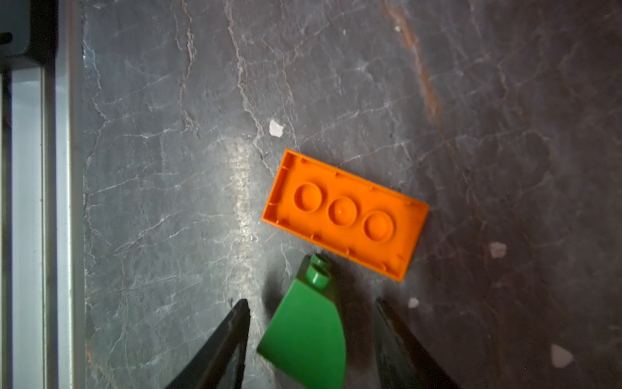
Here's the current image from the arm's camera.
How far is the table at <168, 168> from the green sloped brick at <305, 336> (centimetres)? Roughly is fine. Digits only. 10
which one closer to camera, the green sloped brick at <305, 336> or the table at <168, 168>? green sloped brick
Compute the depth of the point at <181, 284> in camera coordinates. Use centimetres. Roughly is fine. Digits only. 11
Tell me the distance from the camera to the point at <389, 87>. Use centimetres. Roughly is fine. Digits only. 11
